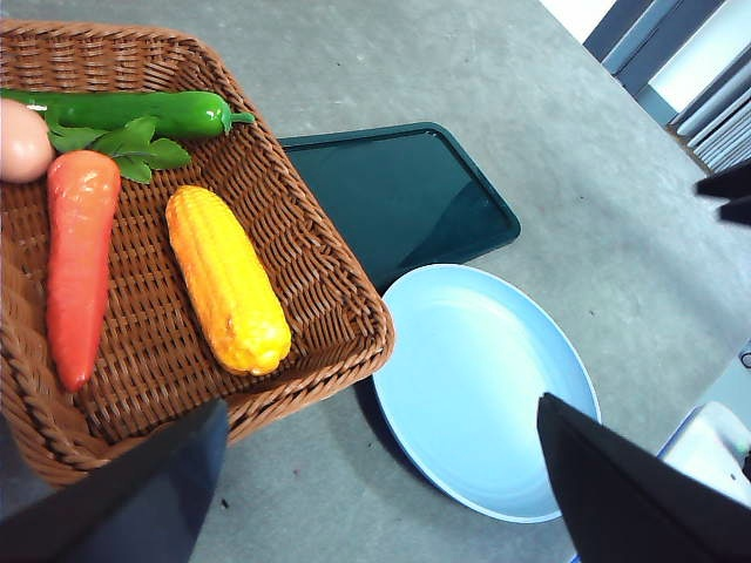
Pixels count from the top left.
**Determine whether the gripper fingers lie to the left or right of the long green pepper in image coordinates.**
right

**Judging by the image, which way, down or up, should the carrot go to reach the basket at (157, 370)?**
down

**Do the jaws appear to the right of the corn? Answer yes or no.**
yes

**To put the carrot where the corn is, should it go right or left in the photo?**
right

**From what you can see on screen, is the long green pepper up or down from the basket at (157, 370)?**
up

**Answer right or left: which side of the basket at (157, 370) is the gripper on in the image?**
right

